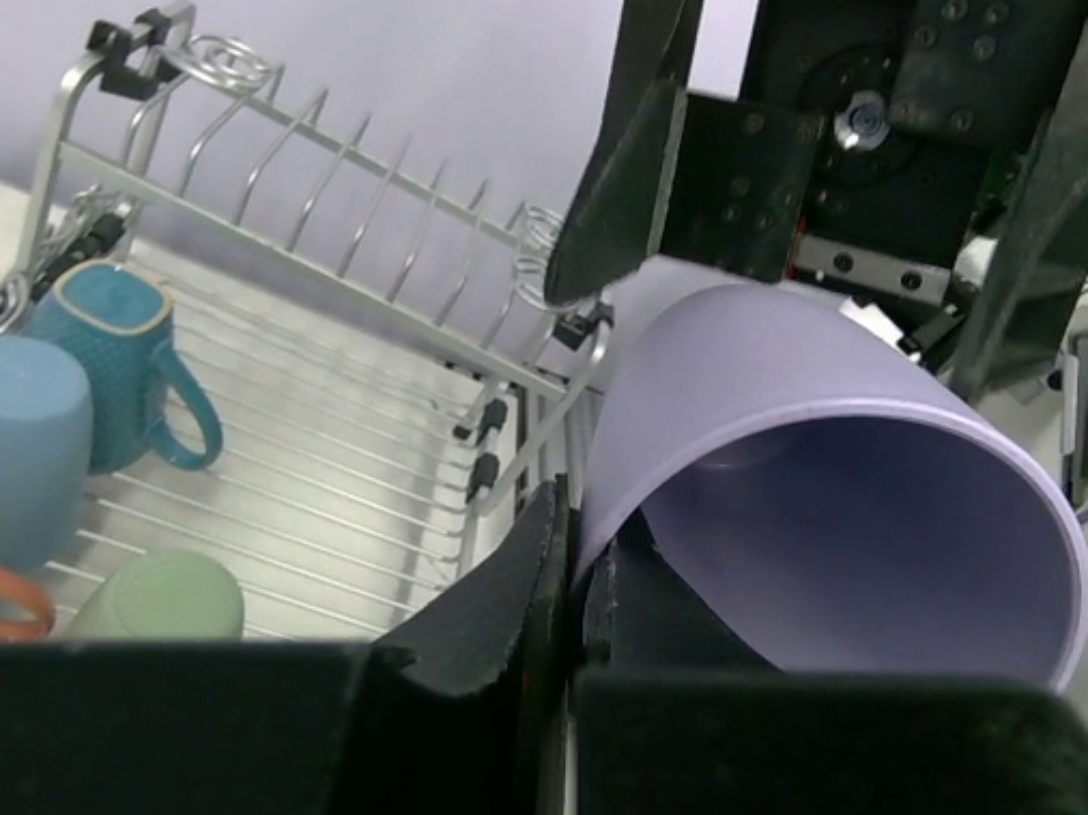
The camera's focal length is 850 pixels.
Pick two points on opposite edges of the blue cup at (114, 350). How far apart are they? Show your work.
Actual size ≈ 11.7 cm
Endpoints: (76, 267), (165, 458)
Size in the image = √((165 − 76)² + (458 − 267)²) = 211 px
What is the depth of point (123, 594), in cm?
32.9
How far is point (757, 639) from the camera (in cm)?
16.7
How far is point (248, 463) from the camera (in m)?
0.59
